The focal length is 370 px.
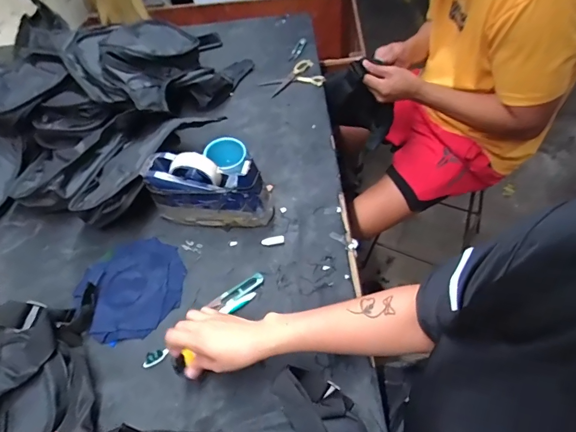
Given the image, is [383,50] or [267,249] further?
[383,50]

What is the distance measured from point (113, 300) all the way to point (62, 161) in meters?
0.34

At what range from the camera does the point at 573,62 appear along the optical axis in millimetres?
684

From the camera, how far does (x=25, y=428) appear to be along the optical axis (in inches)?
17.96

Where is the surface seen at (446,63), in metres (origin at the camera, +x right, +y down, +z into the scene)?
(0.389, -0.376, 0.920)

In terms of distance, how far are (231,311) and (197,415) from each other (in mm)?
142

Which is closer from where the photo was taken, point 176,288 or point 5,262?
point 176,288

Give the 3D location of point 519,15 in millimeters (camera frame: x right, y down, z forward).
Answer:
(404, -351, 654)

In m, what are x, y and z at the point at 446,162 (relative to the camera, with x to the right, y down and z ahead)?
(0.383, -0.129, 0.905)

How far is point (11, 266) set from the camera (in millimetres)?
656

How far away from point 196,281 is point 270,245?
13.5 centimetres

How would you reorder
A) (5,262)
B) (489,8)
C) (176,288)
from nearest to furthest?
(176,288) → (5,262) → (489,8)

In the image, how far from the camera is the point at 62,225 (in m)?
0.71

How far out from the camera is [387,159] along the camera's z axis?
1769 mm

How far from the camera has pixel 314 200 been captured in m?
0.69

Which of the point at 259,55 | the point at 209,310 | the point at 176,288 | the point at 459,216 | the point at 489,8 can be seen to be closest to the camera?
the point at 209,310

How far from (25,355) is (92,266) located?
0.588ft

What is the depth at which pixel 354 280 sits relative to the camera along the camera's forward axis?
57.8 centimetres

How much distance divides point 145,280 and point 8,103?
1.567 ft

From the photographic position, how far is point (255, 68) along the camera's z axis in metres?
0.99

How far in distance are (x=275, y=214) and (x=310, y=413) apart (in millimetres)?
360

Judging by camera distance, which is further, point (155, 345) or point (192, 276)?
point (192, 276)

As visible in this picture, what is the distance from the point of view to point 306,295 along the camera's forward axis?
0.57m
